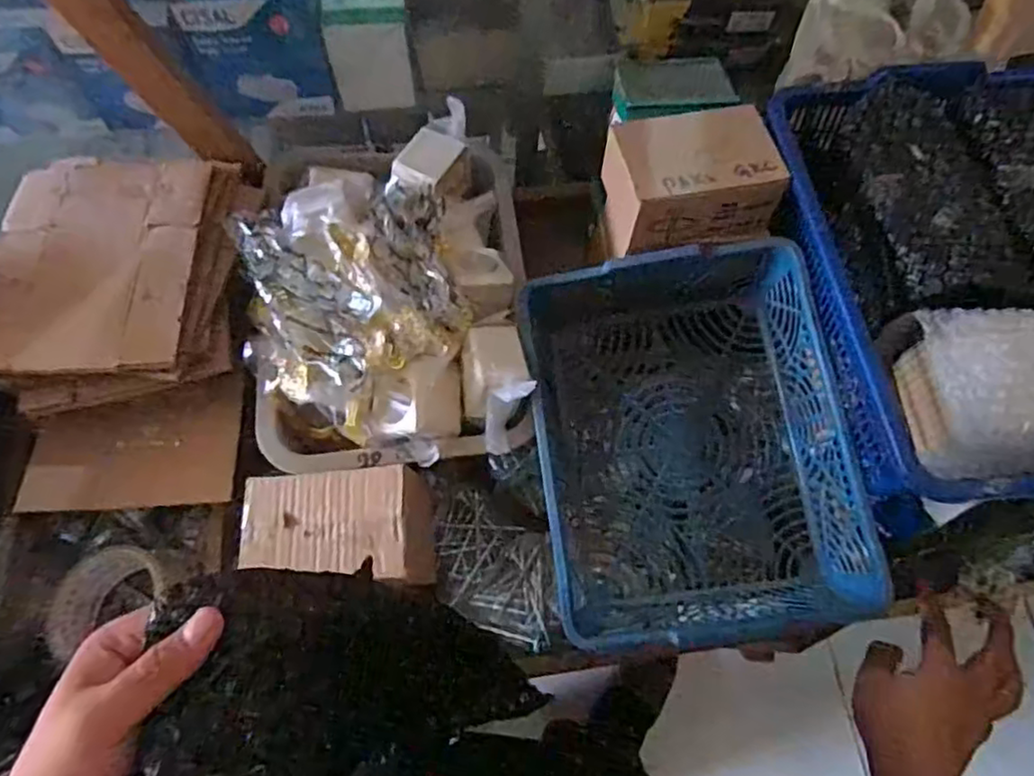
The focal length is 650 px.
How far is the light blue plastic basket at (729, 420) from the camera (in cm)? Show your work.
Opposite edges: (693, 245), (748, 649)
True size ≈ 32.8 cm
Size in pixels = √((748 - 693)² + (649 - 245)²) = 408 px
Depth = focal length × true size / size in pixels = 650 × 32.8 / 408 = 52.3 cm
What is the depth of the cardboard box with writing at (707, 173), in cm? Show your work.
Opposite edges: (604, 193), (787, 168)
True size ≈ 14.6 cm
Size in pixels = √((787 - 604)² + (193 - 168)²) = 185 px
Depth = focal length × true size / size in pixels = 650 × 14.6 / 185 = 51.3 cm
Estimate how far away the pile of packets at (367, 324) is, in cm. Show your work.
Opposite edges: (355, 173), (355, 444)
True size ≈ 21.9 cm
Size in pixels = 444 - 173 = 271 px
Depth = focal length × true size / size in pixels = 650 × 21.9 / 271 = 52.5 cm
